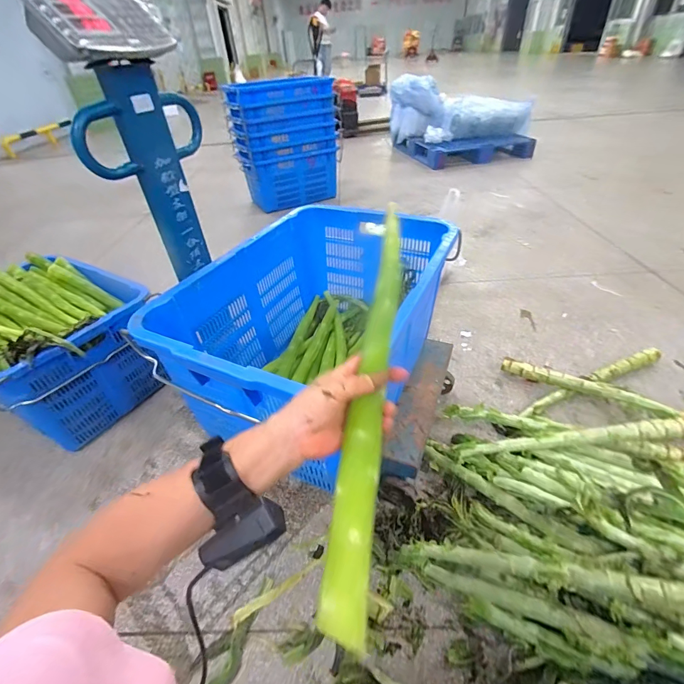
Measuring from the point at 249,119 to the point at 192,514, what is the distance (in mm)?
2619

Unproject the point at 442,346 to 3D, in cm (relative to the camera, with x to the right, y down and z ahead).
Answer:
(32.2, 1.5, 114.5)

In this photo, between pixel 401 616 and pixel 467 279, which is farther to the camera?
pixel 467 279

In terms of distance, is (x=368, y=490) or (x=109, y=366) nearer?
(x=368, y=490)

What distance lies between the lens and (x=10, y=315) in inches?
42.49

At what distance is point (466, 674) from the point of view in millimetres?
669

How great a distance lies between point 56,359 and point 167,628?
0.71 meters

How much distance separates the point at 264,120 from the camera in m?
2.37

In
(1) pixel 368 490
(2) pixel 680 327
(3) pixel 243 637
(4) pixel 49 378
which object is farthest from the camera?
(2) pixel 680 327

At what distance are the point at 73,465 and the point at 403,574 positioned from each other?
105.6 cm

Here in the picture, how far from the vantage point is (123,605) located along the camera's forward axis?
79.5 cm

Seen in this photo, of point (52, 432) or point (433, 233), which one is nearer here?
point (433, 233)

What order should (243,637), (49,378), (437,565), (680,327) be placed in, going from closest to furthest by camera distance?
1. (243,637)
2. (437,565)
3. (49,378)
4. (680,327)

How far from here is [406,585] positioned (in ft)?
2.56

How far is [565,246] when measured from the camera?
1988mm

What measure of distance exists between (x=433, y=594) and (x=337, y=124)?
2691 mm

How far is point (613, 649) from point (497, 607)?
184 millimetres

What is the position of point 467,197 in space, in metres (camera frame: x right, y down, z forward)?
(0.793, -0.912, 2.258)

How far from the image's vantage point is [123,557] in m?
0.29

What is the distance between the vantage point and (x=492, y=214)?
2.20 meters

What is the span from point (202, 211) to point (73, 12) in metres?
1.77

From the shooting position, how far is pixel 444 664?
0.68m

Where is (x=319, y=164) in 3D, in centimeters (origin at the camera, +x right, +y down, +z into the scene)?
(-16.3, -126.5, 254.7)
